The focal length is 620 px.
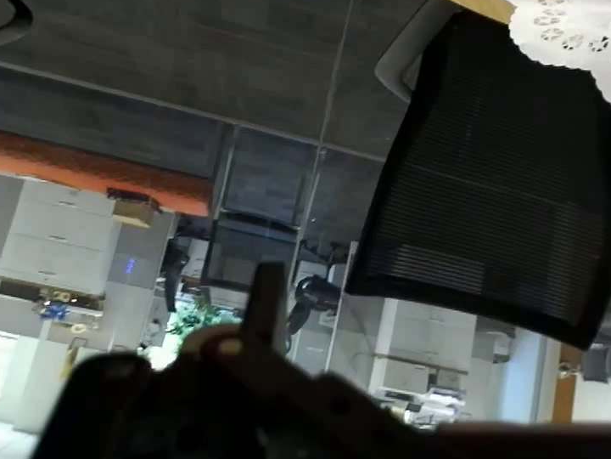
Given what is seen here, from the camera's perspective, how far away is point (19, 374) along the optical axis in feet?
16.86

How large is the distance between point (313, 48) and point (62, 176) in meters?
1.94

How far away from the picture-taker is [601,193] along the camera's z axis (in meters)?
1.05

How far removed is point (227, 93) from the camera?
313.5 centimetres

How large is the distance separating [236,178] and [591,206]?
3156 millimetres

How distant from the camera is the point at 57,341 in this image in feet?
16.78

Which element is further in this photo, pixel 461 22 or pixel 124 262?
pixel 124 262

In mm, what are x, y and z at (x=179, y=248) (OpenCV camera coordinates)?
(-984, 148, 4949)

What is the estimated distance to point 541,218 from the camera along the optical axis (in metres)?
1.04

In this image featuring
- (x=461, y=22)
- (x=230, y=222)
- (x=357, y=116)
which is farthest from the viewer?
(x=230, y=222)

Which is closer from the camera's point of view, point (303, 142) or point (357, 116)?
point (357, 116)

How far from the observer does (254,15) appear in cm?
225.6

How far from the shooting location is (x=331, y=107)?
9.849 feet

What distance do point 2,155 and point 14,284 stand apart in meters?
1.77

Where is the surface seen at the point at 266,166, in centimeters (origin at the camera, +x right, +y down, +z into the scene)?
(-25.2, -41.1, 404.2)

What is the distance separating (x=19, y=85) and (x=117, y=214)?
0.93 meters

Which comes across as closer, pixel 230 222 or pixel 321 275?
pixel 230 222

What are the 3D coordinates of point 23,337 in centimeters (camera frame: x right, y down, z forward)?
(-224.9, 86.3, 512.5)

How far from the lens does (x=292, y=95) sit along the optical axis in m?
2.97

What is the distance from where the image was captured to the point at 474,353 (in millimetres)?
5063

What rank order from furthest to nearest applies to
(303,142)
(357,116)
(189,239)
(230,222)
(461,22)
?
(189,239)
(230,222)
(303,142)
(357,116)
(461,22)

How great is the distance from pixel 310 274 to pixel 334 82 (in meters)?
2.36

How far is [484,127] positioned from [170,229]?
13.734 ft
